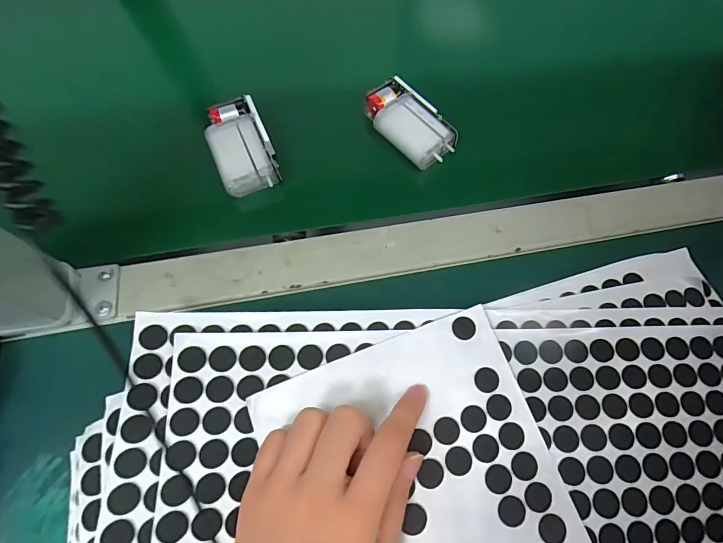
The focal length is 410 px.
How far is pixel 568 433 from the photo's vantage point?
228mm

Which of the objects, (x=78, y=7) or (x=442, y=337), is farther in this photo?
(x=78, y=7)

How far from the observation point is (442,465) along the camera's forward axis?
0.730 ft

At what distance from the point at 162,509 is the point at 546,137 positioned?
75.9 cm

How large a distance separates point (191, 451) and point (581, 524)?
217 millimetres

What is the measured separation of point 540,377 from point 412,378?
8.0 centimetres

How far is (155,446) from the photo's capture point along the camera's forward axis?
239 mm

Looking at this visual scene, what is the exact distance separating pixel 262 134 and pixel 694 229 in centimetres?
35.0

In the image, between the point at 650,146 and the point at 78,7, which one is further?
the point at 650,146

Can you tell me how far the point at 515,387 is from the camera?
0.24 meters

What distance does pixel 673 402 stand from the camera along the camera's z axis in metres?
0.23

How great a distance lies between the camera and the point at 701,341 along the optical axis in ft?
0.80

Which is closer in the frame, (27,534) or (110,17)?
(27,534)

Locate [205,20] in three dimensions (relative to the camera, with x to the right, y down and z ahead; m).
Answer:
(-0.231, -0.382, 0.656)

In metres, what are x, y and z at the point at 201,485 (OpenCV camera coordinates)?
(-0.084, 0.115, 0.231)

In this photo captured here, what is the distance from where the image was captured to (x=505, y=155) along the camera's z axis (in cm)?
77.8

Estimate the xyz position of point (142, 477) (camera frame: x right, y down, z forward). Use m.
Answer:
(-0.115, 0.110, 0.234)

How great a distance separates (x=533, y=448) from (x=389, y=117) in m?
0.26

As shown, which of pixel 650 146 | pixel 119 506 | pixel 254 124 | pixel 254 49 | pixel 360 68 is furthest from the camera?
pixel 360 68

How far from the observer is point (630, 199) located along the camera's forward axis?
1.022 ft

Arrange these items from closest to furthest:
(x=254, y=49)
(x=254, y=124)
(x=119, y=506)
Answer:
(x=119, y=506)
(x=254, y=124)
(x=254, y=49)

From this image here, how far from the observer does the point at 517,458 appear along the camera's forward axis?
0.22 m

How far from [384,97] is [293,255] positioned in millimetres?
151
